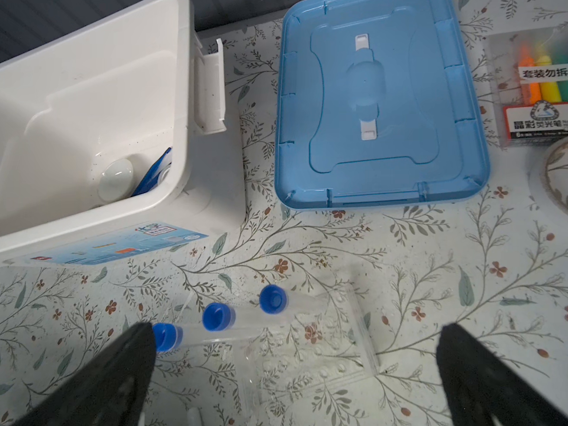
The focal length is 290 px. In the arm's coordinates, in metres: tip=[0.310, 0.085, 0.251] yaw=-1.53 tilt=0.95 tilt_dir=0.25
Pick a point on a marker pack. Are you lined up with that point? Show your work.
Marker pack: pixel (553, 86)
Where the gripper would land, going straight down: (353, 330)
Gap right in the image ≈ 0.234 m
Gap up in the image ≈ 0.222 m
Image right, in the arm's axes = (cos(yaw), sin(yaw)) = (cos(-1.53), sin(-1.53)) = (0.041, -0.999)
Image up, in the arm's axes = (-sin(yaw), cos(yaw)) = (0.999, 0.041)
Move = gap right · image right + gap up · image up = 0.234 · (0.041, -0.999) + 0.222 · (0.999, 0.041) = (0.231, -0.225) m
Goal = tip + move = (0.310, 0.085) + (0.231, -0.225) = (0.541, -0.140) m
Distance to move = √(0.231² + (-0.225)²) = 0.322 m
Lined up (within 0.02 m)? 0.322 ≥ 0.02, so no
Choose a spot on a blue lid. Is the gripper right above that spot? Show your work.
Blue lid: pixel (382, 100)
Where the gripper would land, going straight down: (353, 330)
Gap right in the image ≈ 0.058 m
Gap up in the image ≈ 0.253 m
Image right, in the arm's axes = (cos(yaw), sin(yaw)) = (cos(-1.53), sin(-1.53)) = (0.041, -0.999)
Image up, in the arm's axes = (-sin(yaw), cos(yaw)) = (0.999, 0.041)
Move = gap right · image right + gap up · image up = 0.058 · (0.041, -0.999) + 0.253 · (0.999, 0.041) = (0.255, -0.048) m
Goal = tip + move = (0.310, 0.085) + (0.255, -0.048) = (0.565, 0.037) m
Distance to move = √(0.255² + (-0.048)²) = 0.259 m
Lined up (within 0.02 m)? 0.259 ≥ 0.02, so no
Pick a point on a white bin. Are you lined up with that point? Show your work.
White bin: pixel (44, 230)
Where the gripper would land, going straight down: (353, 330)
Gap right in the image ≈ -0.228 m
Gap up in the image ≈ 0.069 m
Image right, in the arm's axes = (cos(yaw), sin(yaw)) = (cos(-1.53), sin(-1.53)) = (0.041, -0.999)
Image up, in the arm's axes = (-sin(yaw), cos(yaw)) = (0.999, 0.041)
Move = gap right · image right + gap up · image up = -0.228 · (0.041, -0.999) + 0.069 · (0.999, 0.041) = (0.060, 0.231) m
Goal = tip + move = (0.310, 0.085) + (0.060, 0.231) = (0.370, 0.316) m
Distance to move = √(0.060² + 0.231²) = 0.239 m
Lined up (within 0.02 m)? 0.239 ≥ 0.02, so no
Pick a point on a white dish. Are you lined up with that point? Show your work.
White dish: pixel (115, 179)
Where the gripper would land, going straight down: (353, 330)
Gap right in the image ≈ -0.340 m
Gap up in the image ≈ 0.192 m
Image right, in the arm's axes = (cos(yaw), sin(yaw)) = (cos(-1.53), sin(-1.53)) = (0.041, -0.999)
Image up, in the arm's axes = (-sin(yaw), cos(yaw)) = (0.999, 0.041)
Move = gap right · image right + gap up · image up = -0.340 · (0.041, -0.999) + 0.192 · (0.999, 0.041) = (0.178, 0.348) m
Goal = tip + move = (0.310, 0.085) + (0.178, 0.348) = (0.488, 0.433) m
Distance to move = √(0.178² + 0.348²) = 0.391 m
Lined up (within 0.02 m)? 0.391 ≥ 0.02, so no
